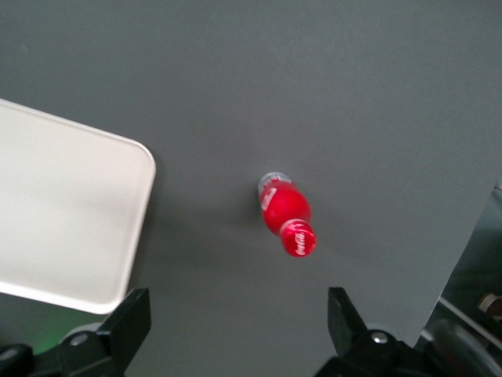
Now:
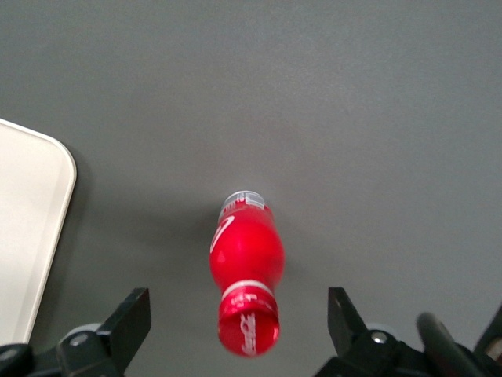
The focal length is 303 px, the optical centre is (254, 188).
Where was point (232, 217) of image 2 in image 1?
[274, 188]
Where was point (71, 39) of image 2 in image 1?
[148, 74]
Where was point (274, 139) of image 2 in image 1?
[292, 134]
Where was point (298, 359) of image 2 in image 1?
[317, 291]
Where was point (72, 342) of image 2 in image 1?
on the gripper
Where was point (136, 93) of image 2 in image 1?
[194, 108]
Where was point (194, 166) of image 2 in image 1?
[237, 157]
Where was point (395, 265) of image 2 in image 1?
[383, 219]
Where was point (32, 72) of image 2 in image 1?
[122, 99]
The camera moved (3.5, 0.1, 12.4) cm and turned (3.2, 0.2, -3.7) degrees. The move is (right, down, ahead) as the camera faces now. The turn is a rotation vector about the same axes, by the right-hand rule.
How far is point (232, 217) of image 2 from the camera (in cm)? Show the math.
Match in image 1: (274, 188)
Lens distortion: small
Without the rotation = (274, 188) rotated by (-3.2, -0.2, 3.7) degrees = (272, 206)
Shift in x = 272 − 232 = 40 px
Pixels from centre = 272 − 254 = 18 px
Depth = (focal length × move right − pixels from centre × move ahead) / shift = (303 × 3.5 − 18 × 12.4) / 40 = (1060.5 − 223.2) / 40 = 837.3 / 40 = 20.9 cm
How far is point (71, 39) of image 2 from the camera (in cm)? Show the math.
Match in image 1: (148, 74)
Lens distortion: small
Without the rotation = (148, 74) rotated by (-3.2, -0.2, 3.7) degrees = (156, 86)
Shift in x = 156 − 71 = 85 px
Pixels from centre = 156 − 254 = -98 px
Depth = (focal length × move right − pixels from centre × move ahead) / shift = (303 × 3.5 − (-98) × 12.4) / 85 = (1060.5 − (-1215.2)) / 85 = 2275.7 / 85 = 26.8 cm
